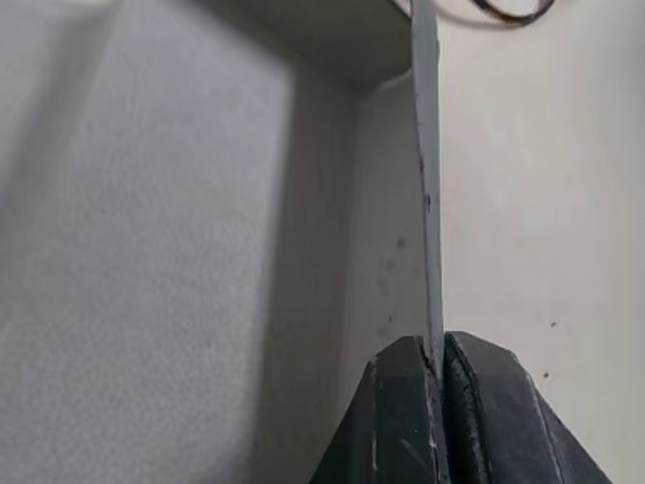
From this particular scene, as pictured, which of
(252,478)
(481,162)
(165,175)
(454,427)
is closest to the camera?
(454,427)

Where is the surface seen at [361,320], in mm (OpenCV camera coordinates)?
(7, 14, 116)

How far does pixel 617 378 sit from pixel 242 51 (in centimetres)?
10.5

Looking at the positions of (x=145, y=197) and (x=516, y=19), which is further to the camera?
(x=516, y=19)

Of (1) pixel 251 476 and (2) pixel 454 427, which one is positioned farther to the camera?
(1) pixel 251 476

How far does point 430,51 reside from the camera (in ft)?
0.455

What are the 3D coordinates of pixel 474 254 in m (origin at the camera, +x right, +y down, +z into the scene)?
(0.032, 0.003, 0.137)

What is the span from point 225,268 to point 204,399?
2.4 cm

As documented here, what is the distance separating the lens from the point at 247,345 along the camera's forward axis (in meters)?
0.108

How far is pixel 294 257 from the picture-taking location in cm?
12.0

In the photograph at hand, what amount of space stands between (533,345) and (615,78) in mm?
101

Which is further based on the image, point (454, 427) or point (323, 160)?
point (323, 160)

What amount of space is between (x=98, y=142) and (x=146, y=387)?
0.046 metres

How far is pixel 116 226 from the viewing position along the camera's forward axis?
112 millimetres

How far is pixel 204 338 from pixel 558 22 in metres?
0.148

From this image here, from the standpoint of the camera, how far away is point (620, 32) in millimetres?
204

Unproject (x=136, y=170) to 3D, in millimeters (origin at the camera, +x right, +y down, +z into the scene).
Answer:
(-32, -12, 119)

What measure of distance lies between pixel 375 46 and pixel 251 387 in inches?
3.20

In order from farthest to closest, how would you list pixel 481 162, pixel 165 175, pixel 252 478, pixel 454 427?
1. pixel 481 162
2. pixel 165 175
3. pixel 252 478
4. pixel 454 427

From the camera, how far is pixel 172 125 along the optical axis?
12.7 cm

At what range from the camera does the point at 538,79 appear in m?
0.178

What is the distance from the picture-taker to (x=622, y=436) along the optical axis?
12.6cm

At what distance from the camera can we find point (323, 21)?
0.483 feet
